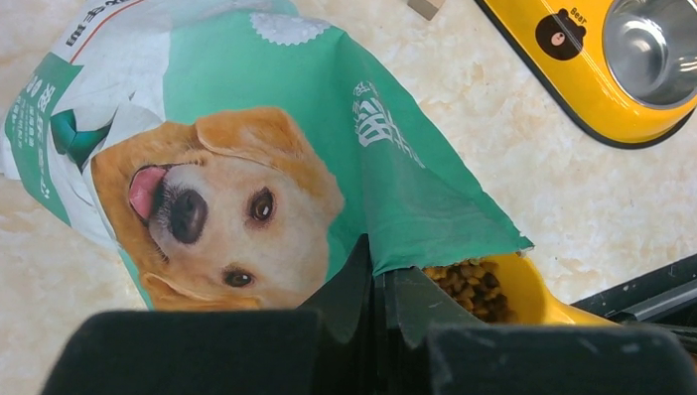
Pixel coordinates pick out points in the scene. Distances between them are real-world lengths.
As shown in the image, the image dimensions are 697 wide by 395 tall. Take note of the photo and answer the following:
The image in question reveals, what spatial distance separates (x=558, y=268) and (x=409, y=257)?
41.8cm

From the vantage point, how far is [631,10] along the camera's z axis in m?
0.443

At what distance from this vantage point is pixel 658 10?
44.5 cm

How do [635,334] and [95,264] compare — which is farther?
[95,264]

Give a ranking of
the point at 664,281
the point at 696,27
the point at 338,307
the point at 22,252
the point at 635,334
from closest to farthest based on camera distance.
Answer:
the point at 635,334
the point at 338,307
the point at 22,252
the point at 696,27
the point at 664,281

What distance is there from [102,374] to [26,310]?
460 mm

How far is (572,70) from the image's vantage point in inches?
17.10

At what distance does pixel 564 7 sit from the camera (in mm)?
416

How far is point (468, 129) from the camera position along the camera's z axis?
0.450 metres

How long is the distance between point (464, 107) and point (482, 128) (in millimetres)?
30

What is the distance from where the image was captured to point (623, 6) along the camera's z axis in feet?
1.428

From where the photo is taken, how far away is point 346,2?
1.424 feet

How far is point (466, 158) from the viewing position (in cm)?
45.0

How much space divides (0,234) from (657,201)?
2.217ft

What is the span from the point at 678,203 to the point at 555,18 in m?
0.274

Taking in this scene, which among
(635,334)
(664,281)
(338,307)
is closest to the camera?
(635,334)

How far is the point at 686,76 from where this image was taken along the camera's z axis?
17.61 inches

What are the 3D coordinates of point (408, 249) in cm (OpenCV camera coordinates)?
(1.6, 1.4, 11.4)

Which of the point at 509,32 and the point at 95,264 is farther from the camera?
the point at 509,32

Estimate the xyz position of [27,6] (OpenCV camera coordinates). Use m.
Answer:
(-0.286, -0.171, 0.399)

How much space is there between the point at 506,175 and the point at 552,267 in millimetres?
116

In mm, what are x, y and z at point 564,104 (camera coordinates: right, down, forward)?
(242, -104, 459)
